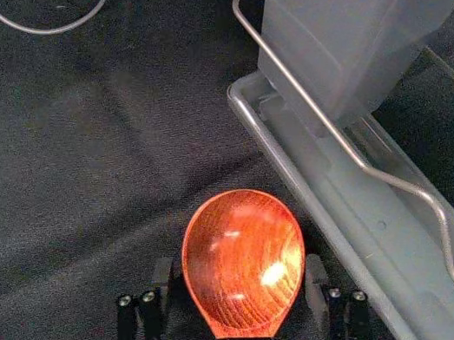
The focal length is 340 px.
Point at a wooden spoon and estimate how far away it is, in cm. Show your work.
Location: (243, 247)
Endpoints: (182, 264), (303, 264)
Span in the image = 303 - 182 = 121 px
True span ≈ 6.1 cm
Depth = focal length × true span / span in the image = 340 × 6.1 / 121 = 17.1 cm
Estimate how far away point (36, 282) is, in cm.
18.8
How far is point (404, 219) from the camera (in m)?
0.189
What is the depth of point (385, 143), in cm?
20.4
